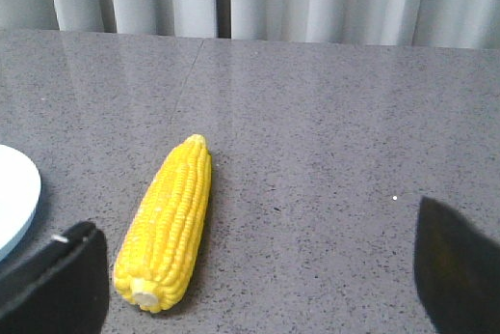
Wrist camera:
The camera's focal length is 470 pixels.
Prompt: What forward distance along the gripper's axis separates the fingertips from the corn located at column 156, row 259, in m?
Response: About 0.159 m

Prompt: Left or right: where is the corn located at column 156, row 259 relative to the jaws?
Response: Left

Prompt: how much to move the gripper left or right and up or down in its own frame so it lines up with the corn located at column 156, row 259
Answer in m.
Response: Left by 0.068 m, then down by 0.120 m

